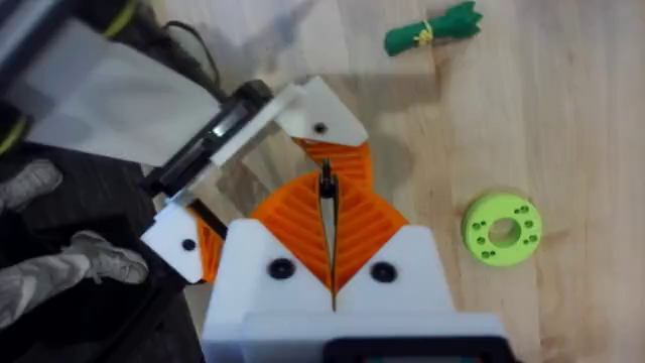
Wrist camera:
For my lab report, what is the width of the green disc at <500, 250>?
91 mm.
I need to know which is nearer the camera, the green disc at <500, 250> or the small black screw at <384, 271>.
The small black screw.
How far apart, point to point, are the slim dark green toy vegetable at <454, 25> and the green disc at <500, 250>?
260 mm.
